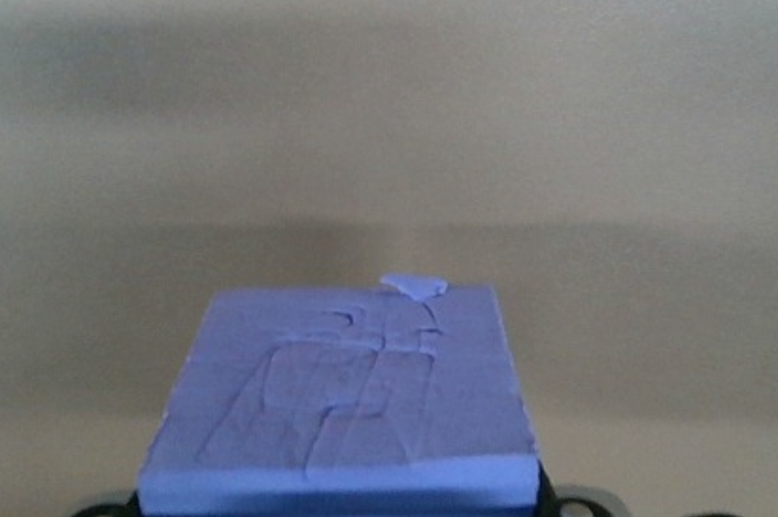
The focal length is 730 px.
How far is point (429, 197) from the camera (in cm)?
23.3
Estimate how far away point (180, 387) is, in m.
0.133
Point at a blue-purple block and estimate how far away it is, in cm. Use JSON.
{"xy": [342, 466], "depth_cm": 11.3}
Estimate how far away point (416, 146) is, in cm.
22.8
